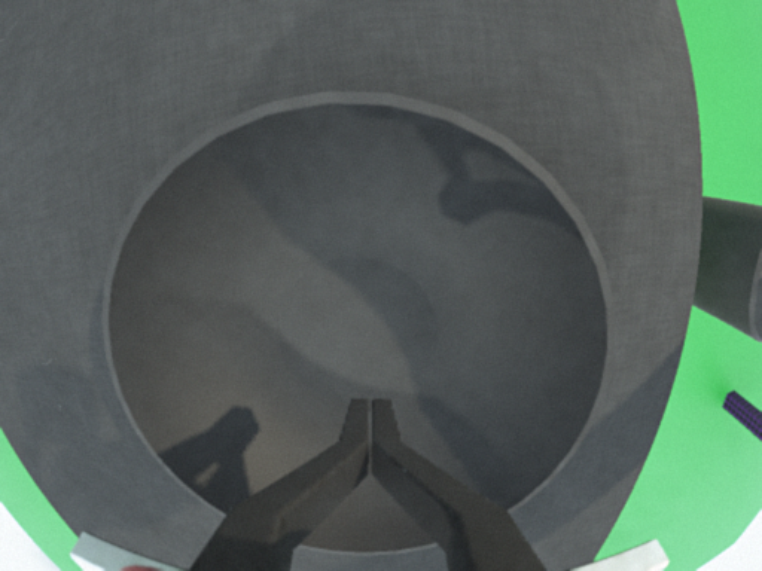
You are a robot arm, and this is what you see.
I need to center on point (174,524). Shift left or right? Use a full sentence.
From the hand's current position, point (174,524) is to the left.
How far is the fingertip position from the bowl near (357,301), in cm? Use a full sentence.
The straight-line distance between the gripper tips and the bowl near (357,301) is 5.8 centimetres.
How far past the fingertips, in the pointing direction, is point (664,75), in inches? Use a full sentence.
In the pointing direction, the distance still to close between the jaws and point (664,75) is 2.4 inches.
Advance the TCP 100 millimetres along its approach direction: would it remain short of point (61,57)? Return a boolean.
False
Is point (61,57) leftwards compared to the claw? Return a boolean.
True
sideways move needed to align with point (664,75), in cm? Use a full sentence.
Measured left/right from the fingertips, point (664,75) sits 14.2 centimetres right.
